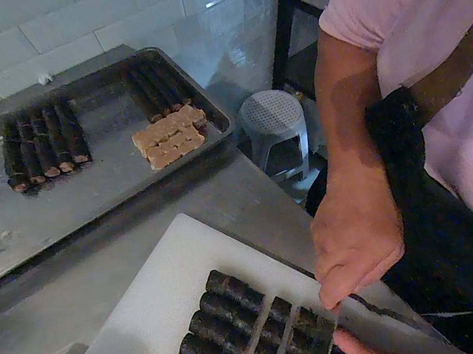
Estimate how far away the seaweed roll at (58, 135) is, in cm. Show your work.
Edges: (45, 106), (69, 172)
Real size: about 15.9 cm
Size in pixels = sqrt((69 - 45)^2 + (172 - 106)^2) = 70 px
Focal length: about 250 px
Distance from the camera = focal length * real size / size in pixels = 250 * 15.9 / 70 = 56.8 cm
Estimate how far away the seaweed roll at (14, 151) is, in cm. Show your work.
Edges: (4, 120), (21, 192)
Real size: about 15.9 cm
Size in pixels = sqrt((21 - 4)^2 + (192 - 120)^2) = 74 px
Distance from the camera = focal length * real size / size in pixels = 250 * 15.9 / 74 = 53.7 cm
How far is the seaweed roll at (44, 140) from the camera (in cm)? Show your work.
Edges: (32, 110), (53, 177)
Real size: about 15.9 cm
Size in pixels = sqrt((53 - 32)^2 + (177 - 110)^2) = 70 px
Distance from the camera = focal length * real size / size in pixels = 250 * 15.9 / 70 = 56.8 cm
